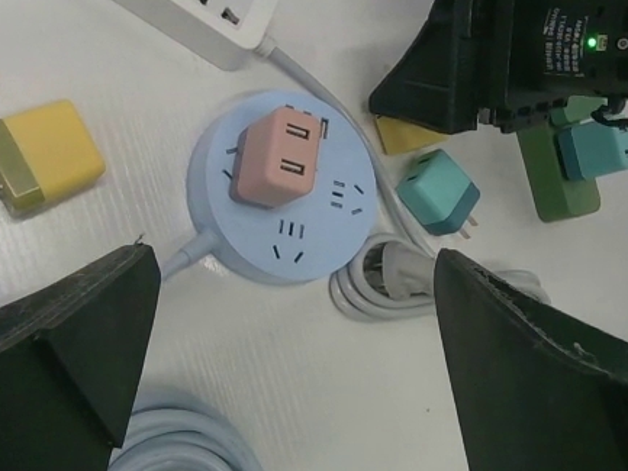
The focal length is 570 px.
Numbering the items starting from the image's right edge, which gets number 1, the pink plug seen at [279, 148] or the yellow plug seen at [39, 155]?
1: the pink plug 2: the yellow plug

1

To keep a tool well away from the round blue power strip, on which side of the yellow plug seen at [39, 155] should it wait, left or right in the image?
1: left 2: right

1

